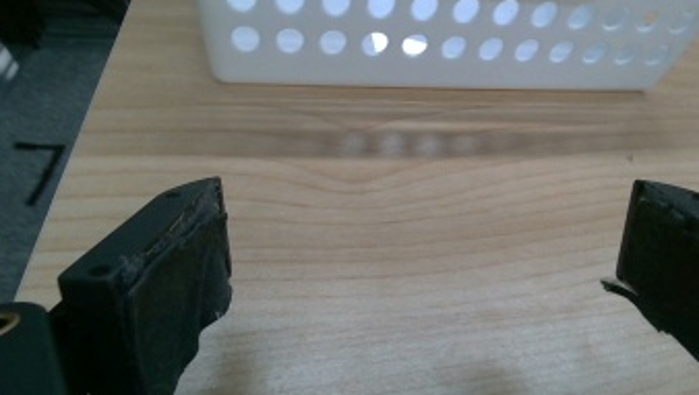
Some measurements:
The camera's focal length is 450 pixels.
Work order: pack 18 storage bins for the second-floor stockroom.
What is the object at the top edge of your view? It is a white plastic basket with rows of round holes.
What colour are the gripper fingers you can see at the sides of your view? The gripper fingers are black.
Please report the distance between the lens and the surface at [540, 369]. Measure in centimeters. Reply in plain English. The depth of the surface at [540, 369] is 11.7 cm.
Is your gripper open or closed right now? It is open.
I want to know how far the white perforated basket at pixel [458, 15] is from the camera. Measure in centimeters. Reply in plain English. Along the camera's viewing axis, the white perforated basket at pixel [458, 15] is 15.5 cm out.
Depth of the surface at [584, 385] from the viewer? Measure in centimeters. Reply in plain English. The surface at [584, 385] appears at a camera distance of 11.5 cm.
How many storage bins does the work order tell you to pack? The work order says to pack 18 storage bins.
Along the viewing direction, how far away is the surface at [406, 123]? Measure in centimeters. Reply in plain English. From the viewpoint of this photo, the surface at [406, 123] is 17.0 cm away.
